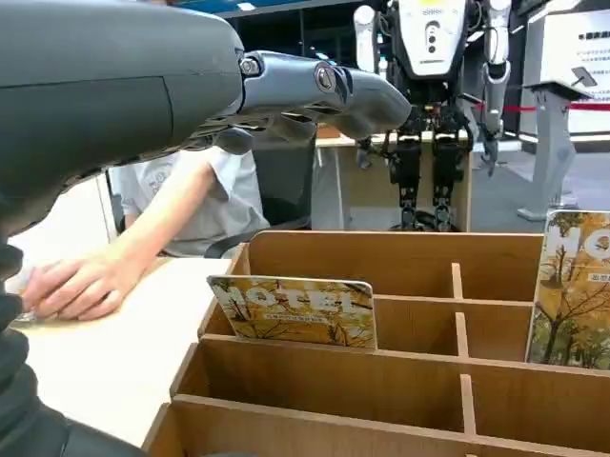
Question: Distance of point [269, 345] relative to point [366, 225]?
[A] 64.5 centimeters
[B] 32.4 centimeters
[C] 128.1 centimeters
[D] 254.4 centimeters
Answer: D

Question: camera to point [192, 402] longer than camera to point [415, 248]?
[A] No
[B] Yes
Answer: A

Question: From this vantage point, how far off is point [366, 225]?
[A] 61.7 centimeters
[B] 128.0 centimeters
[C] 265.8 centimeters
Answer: C

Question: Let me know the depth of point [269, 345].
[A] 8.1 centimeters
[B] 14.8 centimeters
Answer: B

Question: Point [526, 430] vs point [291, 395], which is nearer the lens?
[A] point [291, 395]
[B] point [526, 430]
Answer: B

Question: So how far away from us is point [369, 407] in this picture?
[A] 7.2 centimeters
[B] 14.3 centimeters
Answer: B

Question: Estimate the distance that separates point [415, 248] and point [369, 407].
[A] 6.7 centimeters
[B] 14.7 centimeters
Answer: A

